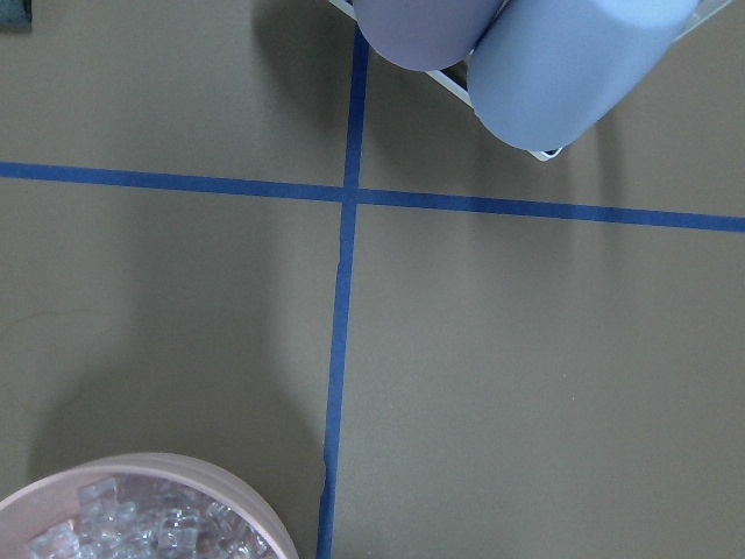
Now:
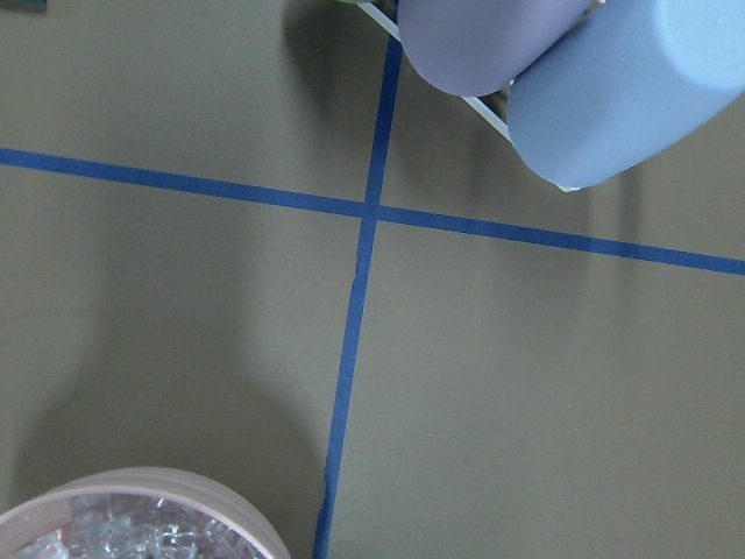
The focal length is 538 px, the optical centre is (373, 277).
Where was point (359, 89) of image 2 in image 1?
[330, 77]
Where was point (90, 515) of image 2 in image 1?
[98, 504]
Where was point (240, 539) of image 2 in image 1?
[241, 522]
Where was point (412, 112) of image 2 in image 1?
[384, 95]
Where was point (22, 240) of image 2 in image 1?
[23, 246]
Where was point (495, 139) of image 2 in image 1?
[468, 114]
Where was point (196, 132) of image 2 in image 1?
[177, 131]
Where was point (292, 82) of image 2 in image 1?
[265, 75]
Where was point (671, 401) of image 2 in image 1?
[670, 365]
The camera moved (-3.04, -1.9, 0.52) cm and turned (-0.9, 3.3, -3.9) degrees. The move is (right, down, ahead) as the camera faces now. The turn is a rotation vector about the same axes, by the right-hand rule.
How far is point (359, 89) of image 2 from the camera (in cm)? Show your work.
Match in image 1: (330, 77)
Lens distortion: small
With the camera's turn undone = (330, 77) rotated by (0.9, -3.3, 3.9) degrees = (313, 63)
Parallax in x = 313 - 359 = -46 px
Pixels from centre = 313 - 373 = -60 px
Depth = (focal length · move right - pixels from centre · move ahead) / parallax = (538 · (-3.04) - (-60) · 0.52) / (-46) = (-1635.52 - (-31.2)) / (-46) = -1604.32 / (-46) = 34.9 cm
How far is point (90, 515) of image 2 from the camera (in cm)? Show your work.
Match in image 1: (98, 504)
Lens distortion: small
With the camera's turn undone = (98, 504) rotated by (0.9, -3.3, 3.9) degrees = (44, 481)
Parallax in x = 44 - 90 = -46 px
Pixels from centre = 44 - 373 = -329 px
Depth = (focal length · move right - pixels from centre · move ahead) / parallax = (538 · (-3.04) - (-329) · 0.52) / (-46) = (-1635.52 - (-171.08)) / (-46) = -1464.44 / (-46) = 31.8 cm
